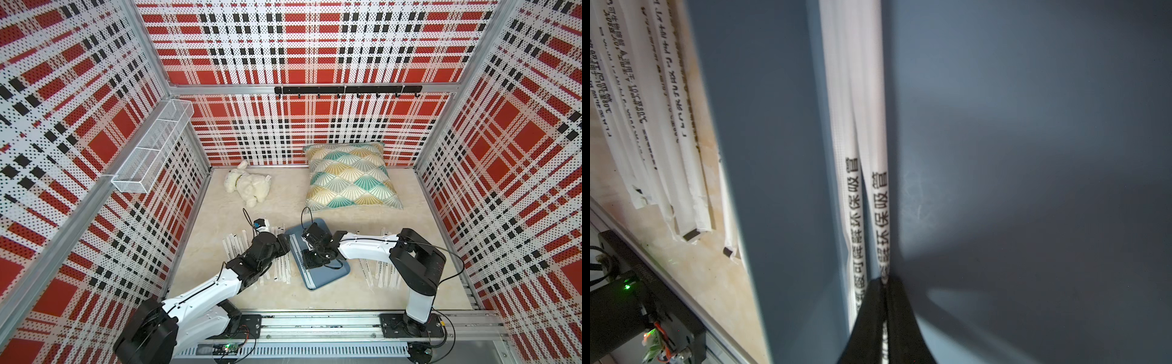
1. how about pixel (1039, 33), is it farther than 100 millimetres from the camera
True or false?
False.
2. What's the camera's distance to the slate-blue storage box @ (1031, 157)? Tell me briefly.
Estimated at 60 millimetres.
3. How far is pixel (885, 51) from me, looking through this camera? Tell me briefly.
Looks like 68 millimetres.
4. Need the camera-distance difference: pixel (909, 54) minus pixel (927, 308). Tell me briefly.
-27 millimetres.
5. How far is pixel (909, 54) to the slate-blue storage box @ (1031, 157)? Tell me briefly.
About 48 millimetres.
